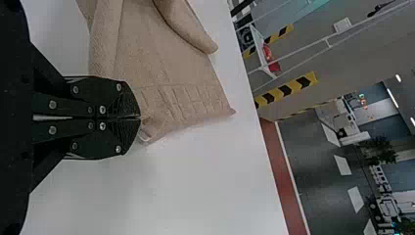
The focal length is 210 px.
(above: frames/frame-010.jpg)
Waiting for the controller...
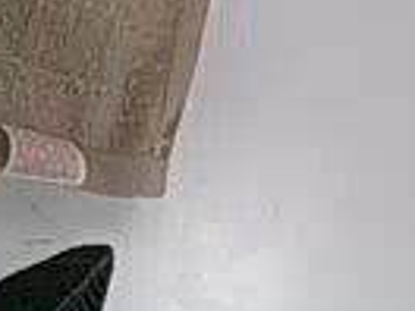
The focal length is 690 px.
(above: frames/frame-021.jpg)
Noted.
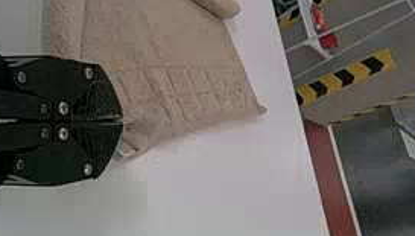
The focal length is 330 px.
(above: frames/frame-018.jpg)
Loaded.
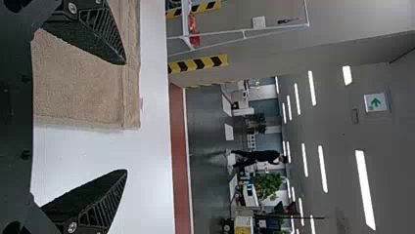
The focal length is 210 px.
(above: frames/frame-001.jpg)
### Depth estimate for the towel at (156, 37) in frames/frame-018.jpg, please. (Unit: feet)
Approximately 1.1 ft.

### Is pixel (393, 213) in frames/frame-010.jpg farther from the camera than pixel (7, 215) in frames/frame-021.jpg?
Yes.

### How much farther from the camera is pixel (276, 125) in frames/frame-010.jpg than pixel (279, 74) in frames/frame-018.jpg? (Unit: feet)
8.4 ft.

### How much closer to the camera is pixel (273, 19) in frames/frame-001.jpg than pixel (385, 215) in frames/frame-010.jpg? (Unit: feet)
15.8 ft.

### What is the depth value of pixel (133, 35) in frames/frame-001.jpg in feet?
Approximately 1.5 ft.

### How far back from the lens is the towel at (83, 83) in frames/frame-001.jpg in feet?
Approximately 1.0 ft.

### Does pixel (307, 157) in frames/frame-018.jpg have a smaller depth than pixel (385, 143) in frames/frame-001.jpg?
Yes.

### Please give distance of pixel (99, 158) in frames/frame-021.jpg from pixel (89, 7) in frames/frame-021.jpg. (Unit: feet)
Approximately 0.2 ft.

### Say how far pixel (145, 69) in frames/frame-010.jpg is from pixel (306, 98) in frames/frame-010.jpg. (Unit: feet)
Approximately 7.8 ft.

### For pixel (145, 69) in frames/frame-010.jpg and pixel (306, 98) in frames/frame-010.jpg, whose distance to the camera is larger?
Pixel (306, 98) in frames/frame-010.jpg.

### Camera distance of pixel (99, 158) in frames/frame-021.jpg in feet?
Approximately 1.0 ft.

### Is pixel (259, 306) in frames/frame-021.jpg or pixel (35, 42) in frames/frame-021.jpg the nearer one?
Pixel (35, 42) in frames/frame-021.jpg.

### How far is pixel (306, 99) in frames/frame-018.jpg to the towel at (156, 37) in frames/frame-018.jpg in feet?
Approximately 6.9 ft.

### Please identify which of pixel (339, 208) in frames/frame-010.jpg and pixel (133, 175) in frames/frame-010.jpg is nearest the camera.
Pixel (133, 175) in frames/frame-010.jpg.

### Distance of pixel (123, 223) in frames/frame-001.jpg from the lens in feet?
Approximately 1.3 ft.

